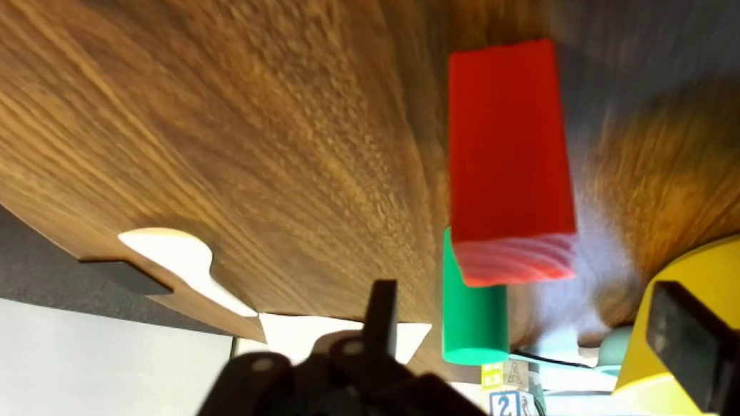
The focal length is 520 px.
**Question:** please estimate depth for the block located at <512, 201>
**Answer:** Around 12.2 cm.

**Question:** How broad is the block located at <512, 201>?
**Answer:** Around 2.8 cm.

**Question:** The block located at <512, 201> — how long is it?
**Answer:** Around 6.4 cm.

